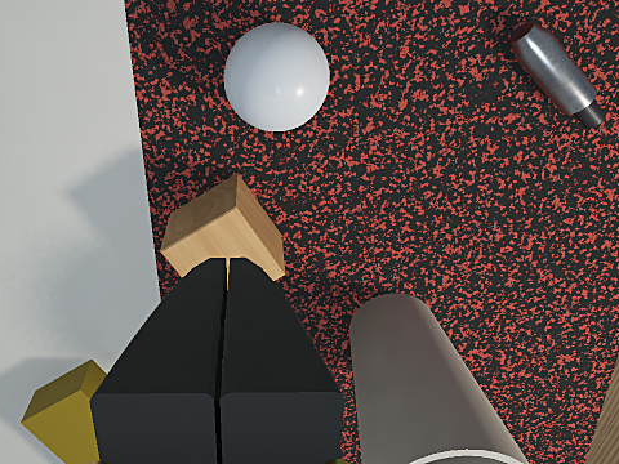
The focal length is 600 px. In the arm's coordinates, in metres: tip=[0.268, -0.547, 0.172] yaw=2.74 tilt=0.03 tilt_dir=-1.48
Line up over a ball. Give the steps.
Ball: at (276, 76)
Spot straight below the gripper: (239, 119)
Offset right in the picture ≈ 0.016 m
Offset up in the picture ≈ 0.029 m
Picture right, in the arm's axes = (cos(yaw), sin(yaw)) = (cos(2.74), sin(2.74)) = (-0.920, 0.391)
Picture up, in the arm's axes = (-sin(yaw), cos(yaw)) = (-0.391, -0.920)
Move = offset right · picture right + offset up · picture up = 0.016 · (-0.920, 0.391) + 0.029 · (-0.391, -0.920) = (-0.026, -0.020) m
Goal = tip + move = (0.268, -0.547) + (-0.026, -0.020) = (0.242, -0.567) m
Distance to move = √((-0.026)² + (-0.020)²) = 0.033 m
Lined up to begin with (within 0.02 m)? 0.033 ≥ 0.02, so no
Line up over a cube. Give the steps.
Cube: at (223, 231)
Spot straight below the gripper: (239, 119)
Offset right in the picture ≈ -0.006 m
Offset up in the picture ≈ -0.037 m
Picture right, in the arm's axes = (cos(yaw), sin(yaw)) = (cos(2.74), sin(2.74)) = (-0.920, 0.391)
Picture up, in the arm's axes = (-sin(yaw), cos(yaw)) = (-0.391, -0.920)
Move = offset right · picture right + offset up · picture up = -0.006 · (-0.920, 0.391) + (-0.037) · (-0.391, -0.920) = (0.020, 0.032) m
Goal = tip + move = (0.268, -0.547) + (0.020, 0.032) = (0.288, -0.515) m
Distance to move = √(0.020² + 0.032²) = 0.038 m
Lined up to begin with (within 0.02 m)? 0.038 ≥ 0.02, so no
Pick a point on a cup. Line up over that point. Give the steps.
Cup: at (419, 392)
Spot straight below the gripper: (239, 119)
Offset right in the picture ≈ 0.073 m
Offset up in the picture ≈ -0.088 m
Picture right, in the arm's axes = (cos(yaw), sin(yaw)) = (cos(2.74), sin(2.74)) = (-0.920, 0.391)
Picture up, in the arm's axes = (-sin(yaw), cos(yaw)) = (-0.391, -0.920)
Move = offset right · picture right + offset up · picture up = 0.073 · (-0.920, 0.391) + (-0.088) · (-0.391, -0.920) = (-0.033, 0.110) m
Goal = tip + move = (0.268, -0.547) + (-0.033, 0.110) = (0.235, -0.437) m
Distance to move = √((-0.033)² + 0.110²) = 0.115 m
Lined up to begin with (within 0.02 m)? 0.115 ≥ 0.02, so no
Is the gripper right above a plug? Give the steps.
Plug: at (557, 74)
Spot straight below the gripper: (239, 119)
Offset right in the picture ≈ 0.132 m
Offset up in the picture ≈ 0.024 m
Picture right, in the arm's axes = (cos(yaw), sin(yaw)) = (cos(2.74), sin(2.74)) = (-0.920, 0.391)
Picture up, in the arm's axes = (-sin(yaw), cos(yaw)) = (-0.391, -0.920)
Move = offset right · picture right + offset up · picture up = 0.132 · (-0.920, 0.391) + 0.024 · (-0.391, -0.920) = (-0.131, 0.030) m
Goal = tip + move = (0.268, -0.547) + (-0.131, 0.030) = (0.137, -0.517) m
Distance to move = √((-0.131)² + 0.030²) = 0.134 m
Lined up (within 0.02 m)? 0.134 ≥ 0.02, so no
